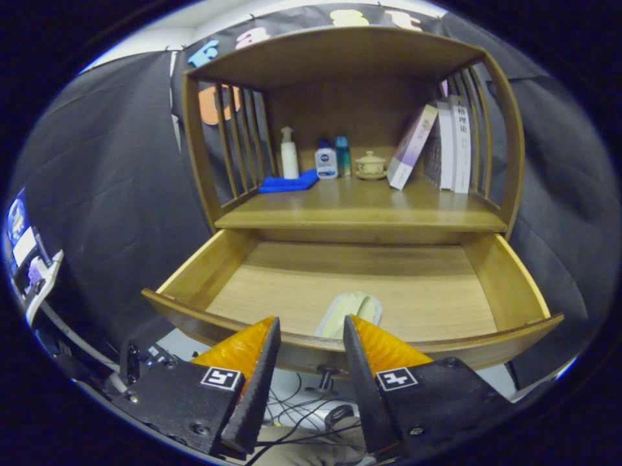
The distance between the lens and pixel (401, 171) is 0.41 metres.
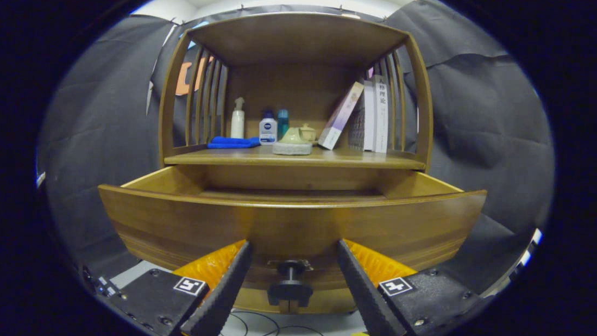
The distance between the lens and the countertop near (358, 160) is 0.30 metres.
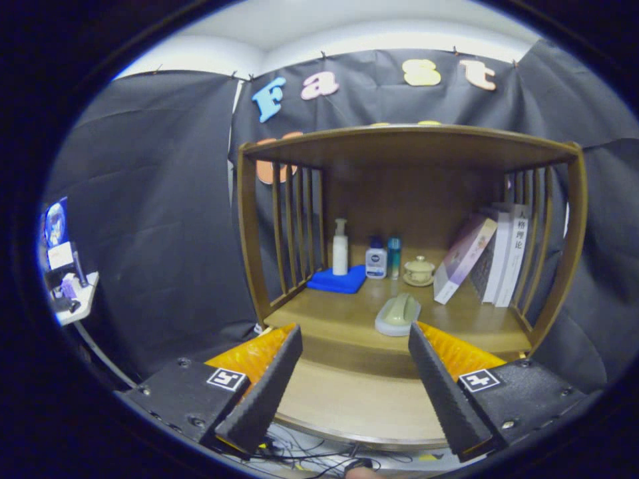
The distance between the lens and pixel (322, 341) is 0.35 metres.
